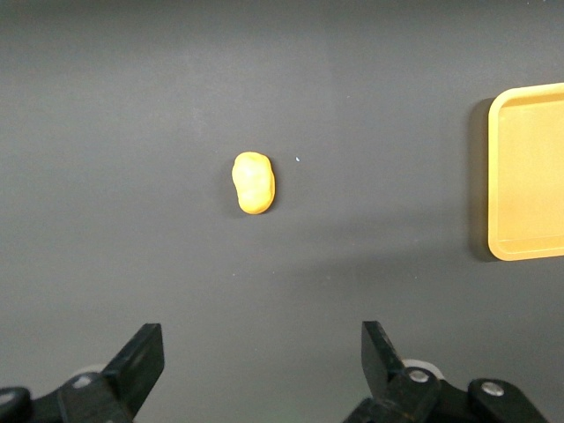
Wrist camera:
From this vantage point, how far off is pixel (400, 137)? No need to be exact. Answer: That's 0.53 metres.
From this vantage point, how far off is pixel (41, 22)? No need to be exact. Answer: That's 0.50 metres.
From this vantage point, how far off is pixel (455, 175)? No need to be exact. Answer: That's 0.54 metres.
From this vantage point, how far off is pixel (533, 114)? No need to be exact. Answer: That's 0.52 metres.
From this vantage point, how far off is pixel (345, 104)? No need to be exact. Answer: That's 0.52 metres.
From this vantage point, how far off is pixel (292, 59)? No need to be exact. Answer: That's 0.51 metres.
